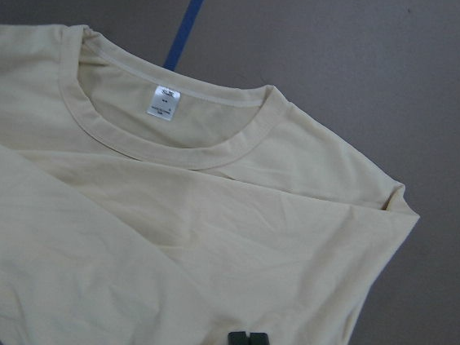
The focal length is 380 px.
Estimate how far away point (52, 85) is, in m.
0.310
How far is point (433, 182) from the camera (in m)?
0.326
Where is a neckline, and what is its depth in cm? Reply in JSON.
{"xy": [267, 96], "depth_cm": 32.5}
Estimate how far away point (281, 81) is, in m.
0.329
